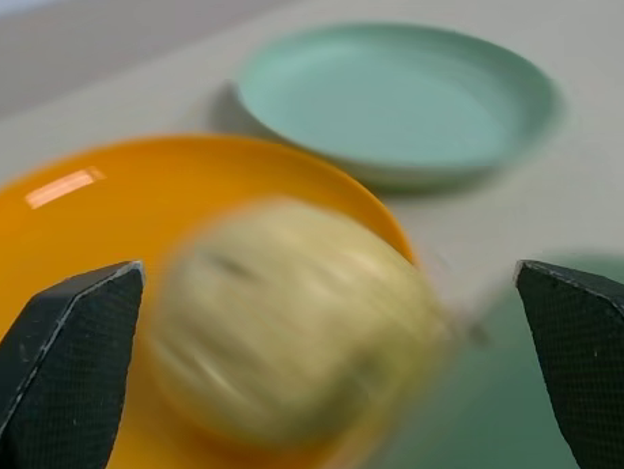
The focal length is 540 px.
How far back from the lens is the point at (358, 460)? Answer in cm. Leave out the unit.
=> 17.0
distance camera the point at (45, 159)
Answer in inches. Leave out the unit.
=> 11.9
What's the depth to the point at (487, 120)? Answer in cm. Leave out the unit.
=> 34.2
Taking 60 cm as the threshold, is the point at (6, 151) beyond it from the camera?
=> Nope
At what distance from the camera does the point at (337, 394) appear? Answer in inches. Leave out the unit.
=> 5.7
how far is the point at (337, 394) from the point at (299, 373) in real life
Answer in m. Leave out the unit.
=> 0.013
